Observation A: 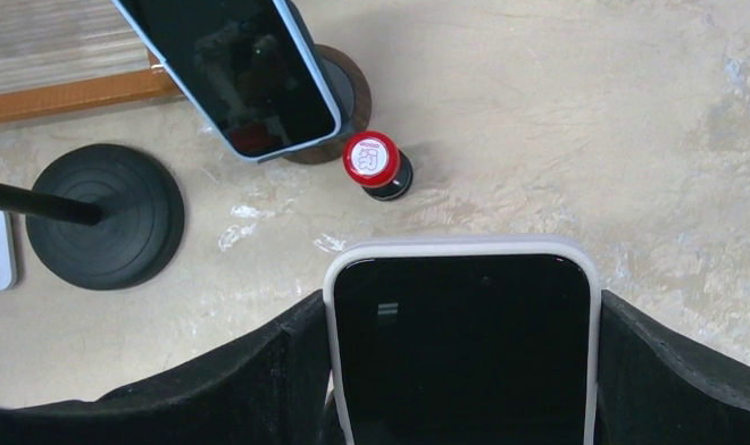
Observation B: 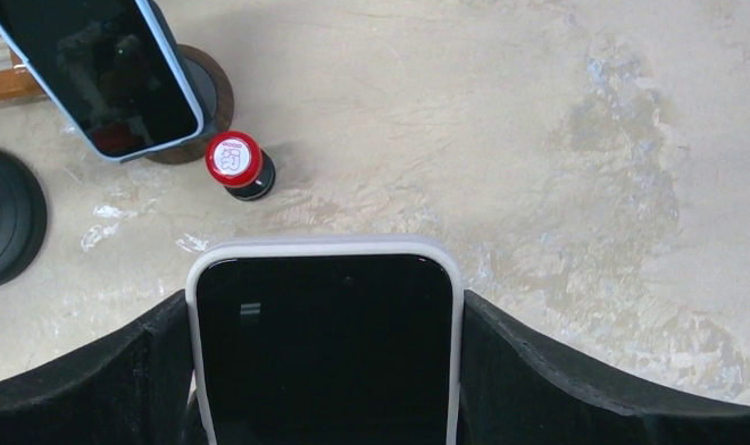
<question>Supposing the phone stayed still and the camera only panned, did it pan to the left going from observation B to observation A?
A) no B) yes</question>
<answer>B</answer>
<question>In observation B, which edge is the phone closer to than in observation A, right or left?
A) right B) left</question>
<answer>B</answer>
